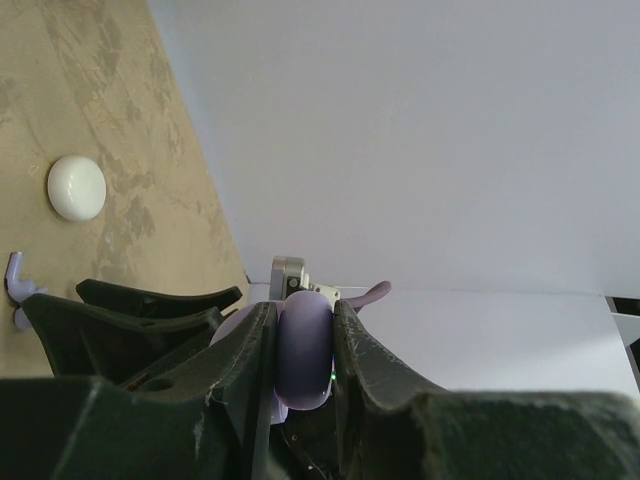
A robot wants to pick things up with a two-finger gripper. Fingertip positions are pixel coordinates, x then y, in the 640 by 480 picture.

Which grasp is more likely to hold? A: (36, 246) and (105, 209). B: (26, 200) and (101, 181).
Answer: B

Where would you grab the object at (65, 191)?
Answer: [[67, 140], [71, 234]]

